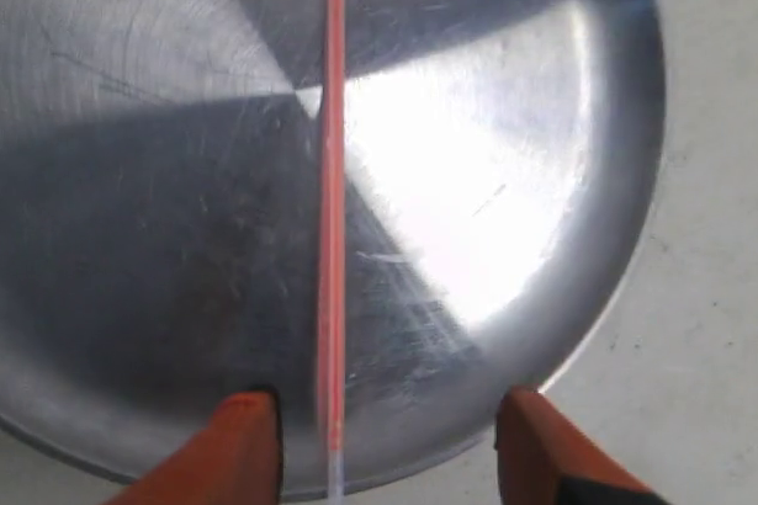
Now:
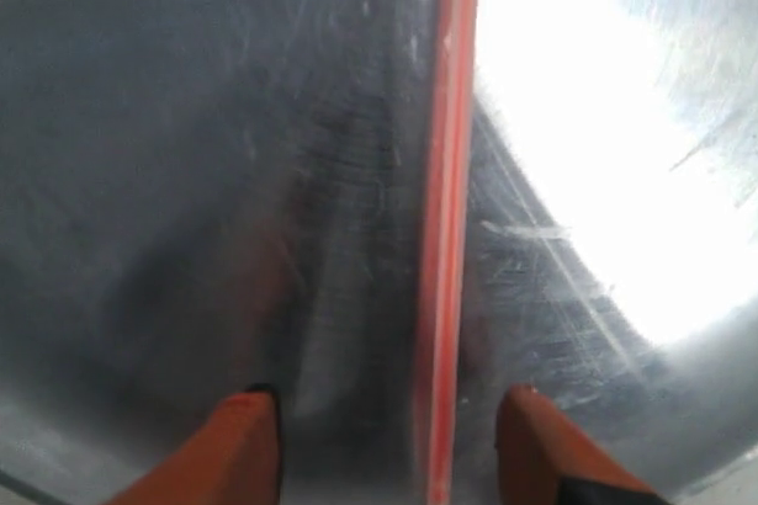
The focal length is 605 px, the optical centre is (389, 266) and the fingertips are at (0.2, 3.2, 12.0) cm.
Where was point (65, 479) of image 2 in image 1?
[65, 435]
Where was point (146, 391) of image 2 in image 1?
[127, 372]
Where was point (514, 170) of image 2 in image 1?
[375, 219]
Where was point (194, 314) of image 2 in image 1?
[162, 317]
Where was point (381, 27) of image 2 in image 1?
[287, 134]
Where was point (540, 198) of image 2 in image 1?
[393, 237]
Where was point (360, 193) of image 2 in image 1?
[276, 235]
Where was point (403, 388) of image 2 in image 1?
[310, 367]
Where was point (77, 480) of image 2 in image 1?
[76, 435]
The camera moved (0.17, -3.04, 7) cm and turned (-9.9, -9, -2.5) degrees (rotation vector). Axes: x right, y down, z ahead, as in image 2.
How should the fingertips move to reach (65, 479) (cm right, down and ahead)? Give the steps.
In image 1: (65, 435)
Lens distortion: small
Without the rotation = (65, 435) rotated by (9.9, 9, 2.5) degrees = (182, 308)
Disparity in y = 308 - 479 = -171 px
Pixels from centre = 308 - 266 = 42 px
Depth = (focal length · move down - pixels from centre · move ahead) / disparity = (605 · (-3.04) - 42 · 7) / (-171) = (-1839.2 - 294) / (-171) = -2133.2 / (-171) = 12.5 cm
Right of the camera = (x - centre x) · depth / focal length = (65 - 389) · 12.5 / 605 = -6.7 cm
Down from the camera = (y - centre y) · depth / focal length = (479 - 266) · 12.5 / 605 = 4.4 cm
Offset = (right, down, depth) - fingertips = (-6.7, 4.4, 12.5) - (0.2, 3.2, 12.0) = (-6.9, 1.2, 0.5) cm
If I closed now, would that point be between the fingertips? no
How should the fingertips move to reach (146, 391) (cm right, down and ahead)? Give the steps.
In image 1: (127, 372)
Lens distortion: small
Without the rotation = (127, 372) rotated by (9.9, 9, 2.5) degrees = (234, 255)
Disparity in y = 255 - 391 = -136 px
Pixels from centre = 255 - 266 = -11 px
Depth = (focal length · move down - pixels from centre · move ahead) / disparity = (605 · (-3.04) - (-11) · 7) / (-136) = (-1839.2 - (-77)) / (-136) = -1762.2 / (-136) = 13.0 cm
Right of the camera = (x - centre x) · depth / focal length = (146 - 389) · 13.0 / 605 = -5.2 cm
Down from the camera = (y - centre y) · depth / focal length = (391 - 266) · 13.0 / 605 = 2.7 cm
Offset = (right, down, depth) - fingertips = (-5.2, 2.7, 13.0) - (0.2, 3.2, 12.0) = (-5.4, -0.5, 1.0) cm
If I closed now, would that point be between the fingertips? no
